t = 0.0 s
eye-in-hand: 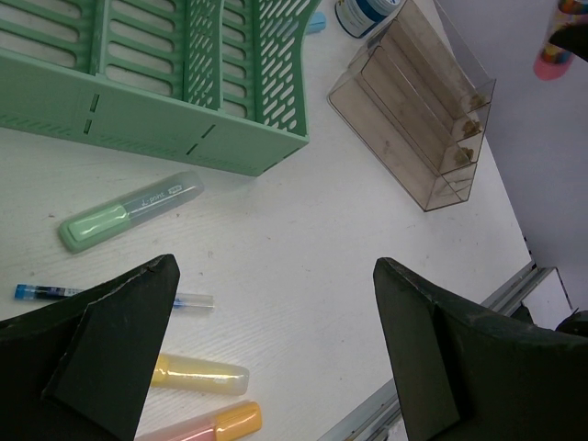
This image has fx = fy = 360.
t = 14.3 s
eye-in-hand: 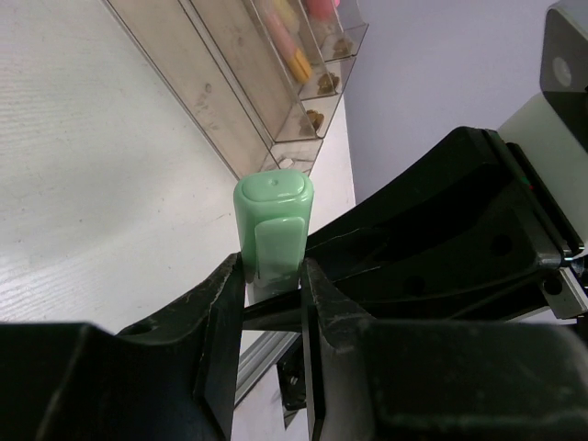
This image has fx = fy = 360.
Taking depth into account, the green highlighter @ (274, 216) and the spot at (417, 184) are 7.1 centimetres apart.
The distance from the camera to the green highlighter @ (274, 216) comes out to 10.4 centimetres.
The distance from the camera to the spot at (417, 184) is 14.4 centimetres.
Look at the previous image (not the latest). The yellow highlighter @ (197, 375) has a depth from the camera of 28.4 centimetres.
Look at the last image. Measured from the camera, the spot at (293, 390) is 47.7 centimetres away.
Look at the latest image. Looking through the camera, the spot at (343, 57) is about 49.3 centimetres away.
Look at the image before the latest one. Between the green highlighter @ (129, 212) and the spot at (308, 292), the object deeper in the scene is the spot at (308, 292).
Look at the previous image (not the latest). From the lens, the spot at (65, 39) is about 29.7 centimetres away.
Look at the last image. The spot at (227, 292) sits 10.3 centimetres from the camera.
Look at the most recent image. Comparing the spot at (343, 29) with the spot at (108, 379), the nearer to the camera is the spot at (108, 379).
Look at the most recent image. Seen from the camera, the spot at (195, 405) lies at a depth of 6.8 centimetres.
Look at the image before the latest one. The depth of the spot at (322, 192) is 42.6 centimetres.
